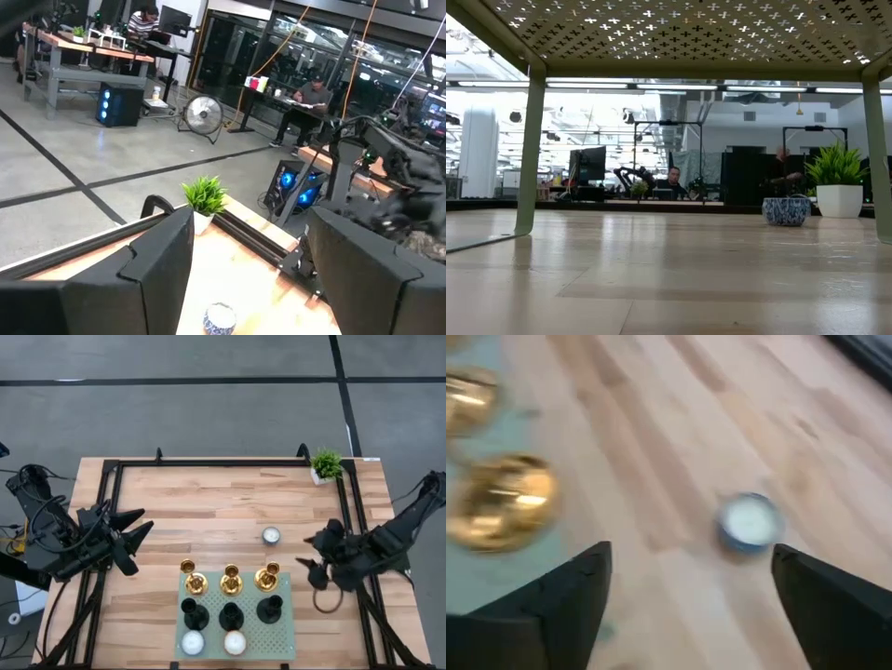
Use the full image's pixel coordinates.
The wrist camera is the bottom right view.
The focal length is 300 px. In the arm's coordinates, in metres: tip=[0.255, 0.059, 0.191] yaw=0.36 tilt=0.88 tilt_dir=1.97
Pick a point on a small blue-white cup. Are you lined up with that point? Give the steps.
Small blue-white cup: at (750, 519)
Where the gripper would land if lowered vertically: (686, 628)
Gap right in the image ≈ 0.066 m
Gap up in the image ≈ 0.096 m
Image right, in the arm's axes = (cos(yaw), sin(yaw)) = (cos(0.36), sin(0.36)) = (0.936, 0.352)
Image up, in the arm's axes = (-sin(yaw), cos(yaw)) = (-0.352, 0.936)
Move = gap right × image right + gap up × image up = 0.066 × (0.936, 0.352) + 0.096 × (-0.352, 0.936) = (0.028, 0.113) m
Goal = tip + move = (0.255, 0.059) + (0.028, 0.113) = (0.283, 0.172) m
Distance to move = √(0.028² + 0.113²) = 0.116 m
Lined up (within 0.02 m)? 0.116 ≥ 0.02, so no
